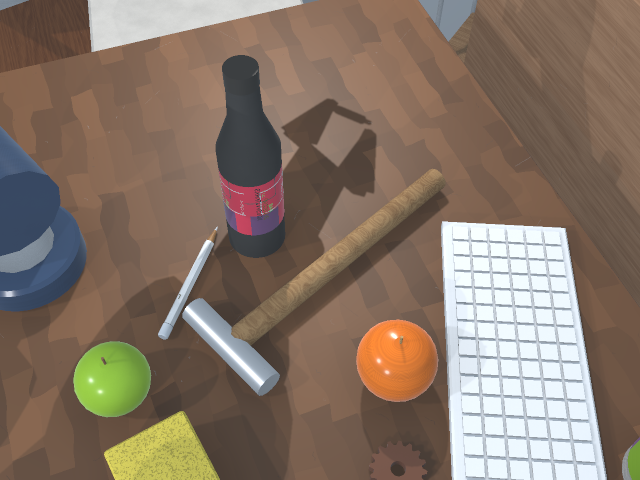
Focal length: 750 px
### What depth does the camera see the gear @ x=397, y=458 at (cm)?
About 64.5 centimetres from the camera.

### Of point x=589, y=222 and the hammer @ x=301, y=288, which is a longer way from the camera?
Point x=589, y=222 is deeper.

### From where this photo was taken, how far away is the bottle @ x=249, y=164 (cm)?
I'd estimate 66.1 centimetres.

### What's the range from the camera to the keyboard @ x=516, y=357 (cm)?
I'd estimate 69.3 centimetres.

